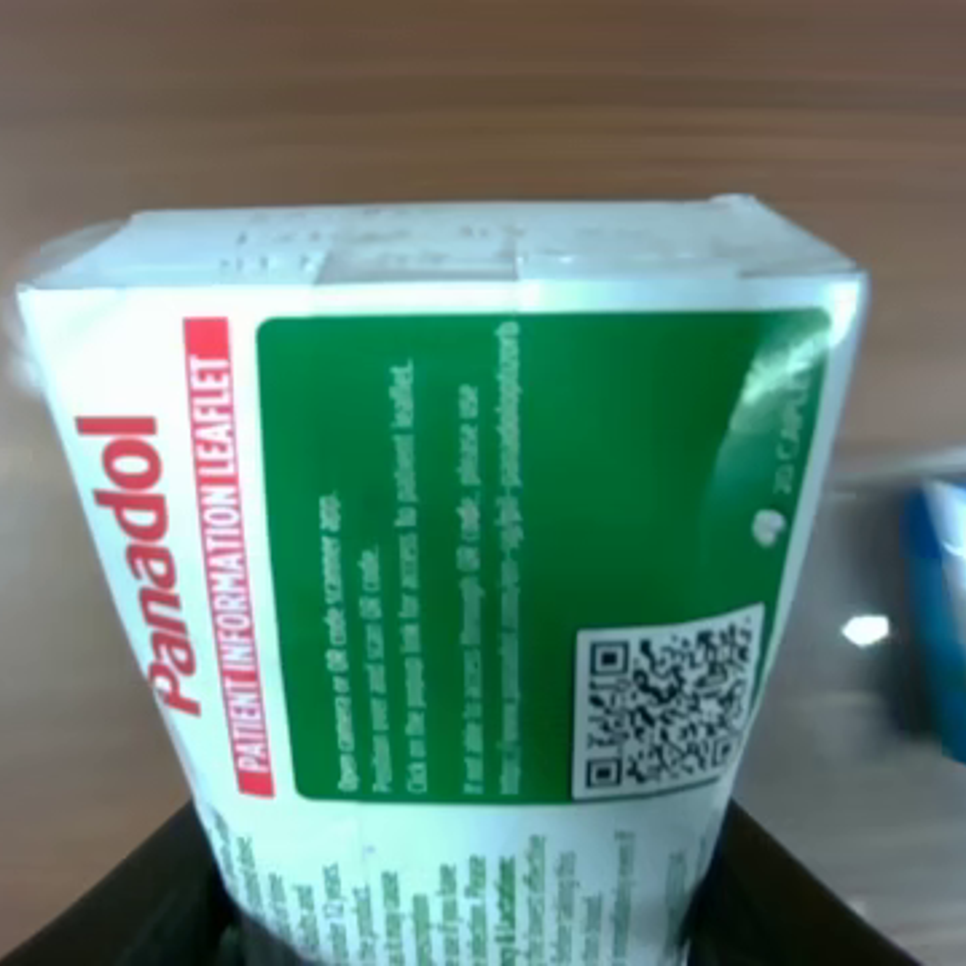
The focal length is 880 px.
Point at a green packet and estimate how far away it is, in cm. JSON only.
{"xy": [449, 419], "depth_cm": 5.2}
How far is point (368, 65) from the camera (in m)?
0.344
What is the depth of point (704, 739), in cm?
6.2
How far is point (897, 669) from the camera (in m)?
0.355
